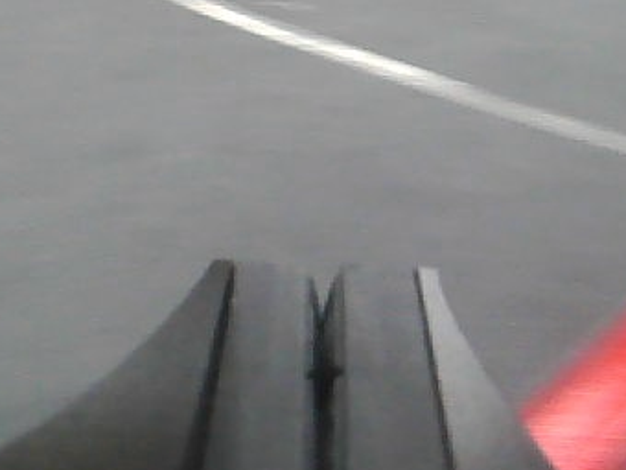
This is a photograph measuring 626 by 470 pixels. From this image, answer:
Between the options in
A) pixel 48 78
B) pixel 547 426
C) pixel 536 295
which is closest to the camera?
pixel 547 426

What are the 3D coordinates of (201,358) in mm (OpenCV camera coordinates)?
(-12, 13, 101)

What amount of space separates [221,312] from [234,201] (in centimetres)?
35.6

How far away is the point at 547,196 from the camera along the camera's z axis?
483mm

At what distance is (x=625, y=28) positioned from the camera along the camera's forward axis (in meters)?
0.78

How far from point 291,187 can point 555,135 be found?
0.18 metres

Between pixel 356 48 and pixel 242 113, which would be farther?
pixel 356 48

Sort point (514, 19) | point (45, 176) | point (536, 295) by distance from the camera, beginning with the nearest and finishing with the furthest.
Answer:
point (536, 295), point (45, 176), point (514, 19)

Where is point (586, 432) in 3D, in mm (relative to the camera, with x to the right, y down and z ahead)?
(92, 65, 318)

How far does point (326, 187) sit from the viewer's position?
485 mm

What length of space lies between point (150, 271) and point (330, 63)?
1.021 ft

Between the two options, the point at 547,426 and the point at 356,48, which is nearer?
the point at 547,426

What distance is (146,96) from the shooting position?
589 millimetres

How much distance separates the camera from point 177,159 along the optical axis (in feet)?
1.66

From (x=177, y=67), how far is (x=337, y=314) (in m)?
0.56

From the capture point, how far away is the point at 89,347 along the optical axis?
1.161 ft

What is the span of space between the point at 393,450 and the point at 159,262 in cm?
32.9

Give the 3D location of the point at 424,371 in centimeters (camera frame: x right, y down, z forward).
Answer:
(1.2, 1.5, 10.3)

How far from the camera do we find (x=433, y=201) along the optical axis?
18.67 inches

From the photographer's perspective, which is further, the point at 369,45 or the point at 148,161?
the point at 369,45

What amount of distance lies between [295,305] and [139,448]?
0.113 feet

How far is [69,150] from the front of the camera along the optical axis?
513 mm

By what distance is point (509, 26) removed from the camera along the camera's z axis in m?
0.77
